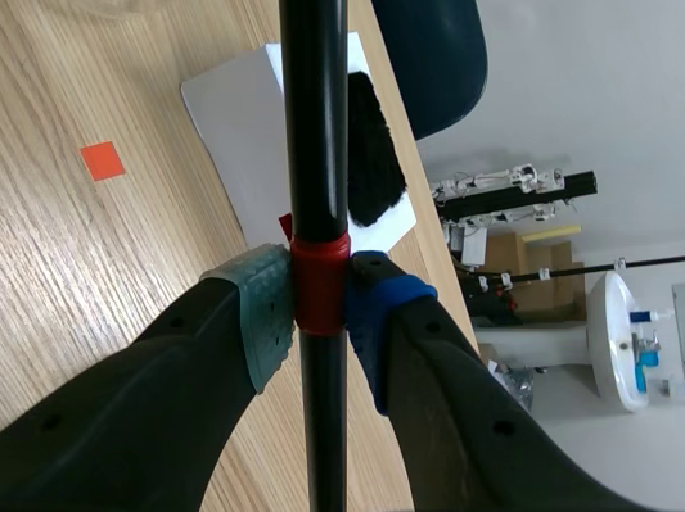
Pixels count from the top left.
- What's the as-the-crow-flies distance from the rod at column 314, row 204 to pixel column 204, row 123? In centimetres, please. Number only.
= 25.2
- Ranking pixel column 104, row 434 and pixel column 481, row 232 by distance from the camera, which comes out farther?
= pixel column 481, row 232
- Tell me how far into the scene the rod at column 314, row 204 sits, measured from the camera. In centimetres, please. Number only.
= 11.0
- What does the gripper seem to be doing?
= It seems to be gripping a black rod.
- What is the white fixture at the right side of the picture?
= A sink
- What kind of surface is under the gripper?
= It is a light surface with a wood grain look.
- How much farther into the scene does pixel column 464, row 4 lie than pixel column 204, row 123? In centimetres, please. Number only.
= 29.7
